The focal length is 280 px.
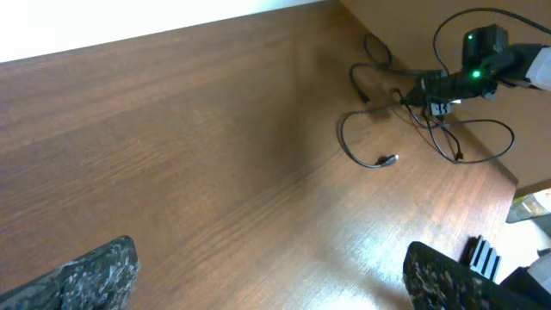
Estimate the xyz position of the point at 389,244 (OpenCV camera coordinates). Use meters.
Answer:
(0.214, 0.168, 0.523)

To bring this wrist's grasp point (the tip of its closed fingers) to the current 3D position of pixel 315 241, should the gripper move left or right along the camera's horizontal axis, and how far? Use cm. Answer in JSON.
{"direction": "right", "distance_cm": 6.8}

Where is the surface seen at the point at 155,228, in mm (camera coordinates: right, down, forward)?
(-167, 102, 387)

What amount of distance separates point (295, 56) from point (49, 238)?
60.5 cm

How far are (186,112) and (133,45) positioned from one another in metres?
0.177

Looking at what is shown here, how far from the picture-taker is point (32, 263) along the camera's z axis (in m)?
0.320

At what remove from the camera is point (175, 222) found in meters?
0.400

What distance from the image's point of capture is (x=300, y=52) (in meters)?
0.723

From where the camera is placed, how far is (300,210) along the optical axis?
1.600 feet

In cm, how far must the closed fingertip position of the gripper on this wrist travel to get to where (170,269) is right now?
32.9

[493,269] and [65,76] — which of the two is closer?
[65,76]

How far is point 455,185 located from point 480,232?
0.387 ft

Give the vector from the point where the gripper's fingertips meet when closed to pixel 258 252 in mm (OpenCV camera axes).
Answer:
(-25, 114, 329)

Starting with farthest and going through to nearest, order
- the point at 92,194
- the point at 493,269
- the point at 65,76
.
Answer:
the point at 493,269
the point at 65,76
the point at 92,194

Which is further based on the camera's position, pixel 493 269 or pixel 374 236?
pixel 493 269

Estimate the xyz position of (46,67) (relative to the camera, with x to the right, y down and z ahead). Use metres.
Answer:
(-0.369, -0.141, 0.443)

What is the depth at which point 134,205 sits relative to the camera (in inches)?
15.41

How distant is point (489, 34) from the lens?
20.48 inches

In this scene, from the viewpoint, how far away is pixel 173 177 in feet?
1.419

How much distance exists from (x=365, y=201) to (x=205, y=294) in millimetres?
341

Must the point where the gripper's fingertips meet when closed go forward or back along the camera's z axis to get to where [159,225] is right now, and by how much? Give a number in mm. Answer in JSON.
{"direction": "forward", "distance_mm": 296}

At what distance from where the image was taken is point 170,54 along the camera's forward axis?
55.5 cm

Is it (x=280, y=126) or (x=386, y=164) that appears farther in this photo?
(x=386, y=164)

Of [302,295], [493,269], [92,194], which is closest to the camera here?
[92,194]

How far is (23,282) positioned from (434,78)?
2.536 feet

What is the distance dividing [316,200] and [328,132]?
0.172m

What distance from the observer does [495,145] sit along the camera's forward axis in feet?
2.705
